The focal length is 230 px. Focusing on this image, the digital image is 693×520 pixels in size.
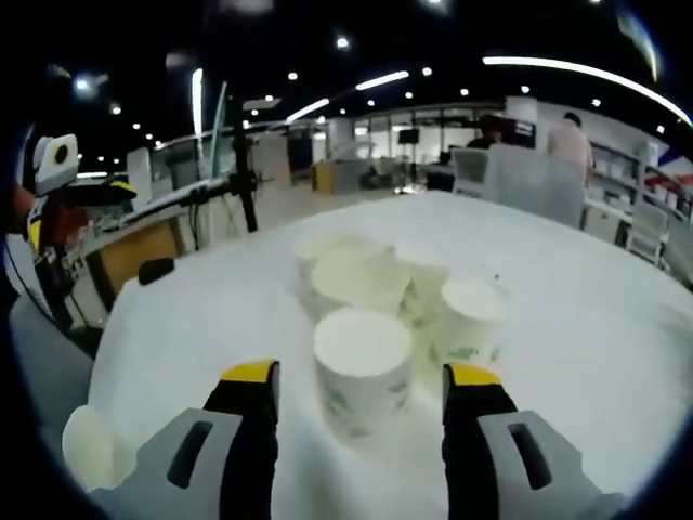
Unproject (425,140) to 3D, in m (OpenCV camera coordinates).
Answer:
(1.709, -3.096, 5.016)

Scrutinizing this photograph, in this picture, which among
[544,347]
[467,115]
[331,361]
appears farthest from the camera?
[467,115]

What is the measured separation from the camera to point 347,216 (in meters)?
0.615

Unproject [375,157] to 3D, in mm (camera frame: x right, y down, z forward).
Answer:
(440, -2589, 5209)

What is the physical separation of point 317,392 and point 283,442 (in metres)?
0.052

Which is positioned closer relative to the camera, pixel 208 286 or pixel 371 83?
pixel 208 286

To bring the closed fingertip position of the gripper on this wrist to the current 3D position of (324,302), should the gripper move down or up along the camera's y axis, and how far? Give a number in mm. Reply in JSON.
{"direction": "up", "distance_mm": 29}

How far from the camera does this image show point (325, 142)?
516.1 centimetres

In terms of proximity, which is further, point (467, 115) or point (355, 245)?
point (467, 115)

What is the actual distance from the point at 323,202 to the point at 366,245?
447.3 cm

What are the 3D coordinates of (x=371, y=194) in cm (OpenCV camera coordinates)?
(31.7, -148.0, 479.8)

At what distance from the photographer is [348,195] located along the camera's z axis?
191.14 inches

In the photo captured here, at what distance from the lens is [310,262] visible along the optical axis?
194 millimetres

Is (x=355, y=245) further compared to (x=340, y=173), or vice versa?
(x=340, y=173)

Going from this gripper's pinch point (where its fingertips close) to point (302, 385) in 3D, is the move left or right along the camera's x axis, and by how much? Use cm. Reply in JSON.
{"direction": "left", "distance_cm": 5.6}

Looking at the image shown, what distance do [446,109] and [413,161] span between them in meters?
1.739

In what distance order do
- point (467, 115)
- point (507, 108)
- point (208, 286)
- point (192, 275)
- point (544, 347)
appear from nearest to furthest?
point (544, 347)
point (208, 286)
point (192, 275)
point (507, 108)
point (467, 115)

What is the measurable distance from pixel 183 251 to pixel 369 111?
5492mm

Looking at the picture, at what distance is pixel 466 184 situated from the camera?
68.02 inches

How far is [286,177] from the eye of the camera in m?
5.599

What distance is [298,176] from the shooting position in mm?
5554

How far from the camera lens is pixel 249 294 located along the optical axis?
0.959 feet

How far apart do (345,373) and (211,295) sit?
11.32 inches

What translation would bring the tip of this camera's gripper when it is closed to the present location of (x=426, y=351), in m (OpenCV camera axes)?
(0.038, 0.008, 0.023)

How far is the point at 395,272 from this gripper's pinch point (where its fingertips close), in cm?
6.5

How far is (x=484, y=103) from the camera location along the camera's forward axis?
364.3 cm

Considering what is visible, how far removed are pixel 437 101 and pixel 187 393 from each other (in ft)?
20.564
